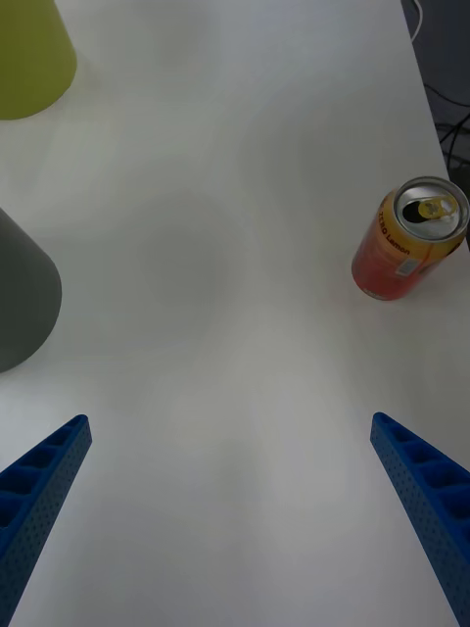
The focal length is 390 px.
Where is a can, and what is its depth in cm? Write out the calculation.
Pixel: (410, 231)
Opposite edges: (380, 205), (435, 266)
Apparent size = sqrt((435 - 380)^2 + (266 - 205)^2) = 82 px
True size ≈ 6.3 cm
Depth = focal length * true size / apparent size = 390 * 6.3 / 82 = 30.0 cm
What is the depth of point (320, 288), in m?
0.395
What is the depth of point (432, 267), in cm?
30.2
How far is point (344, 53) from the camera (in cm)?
47.9
